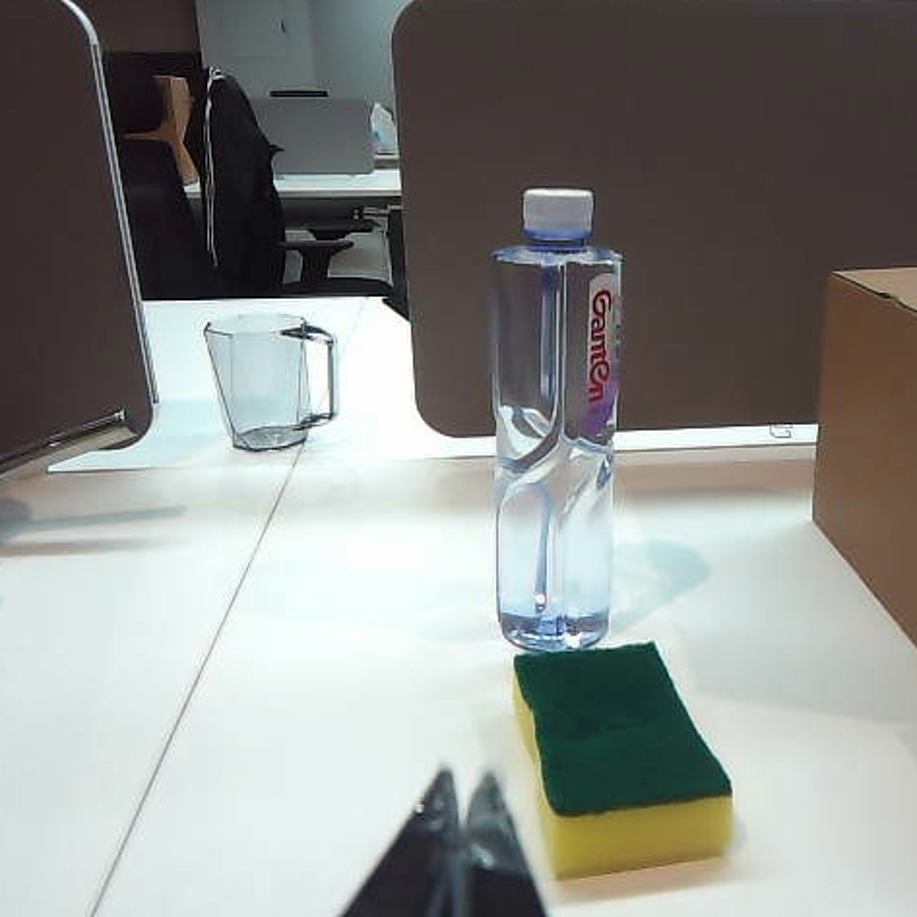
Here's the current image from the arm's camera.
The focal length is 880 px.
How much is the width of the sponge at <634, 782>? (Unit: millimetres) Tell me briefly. I'd estimate 66 millimetres.
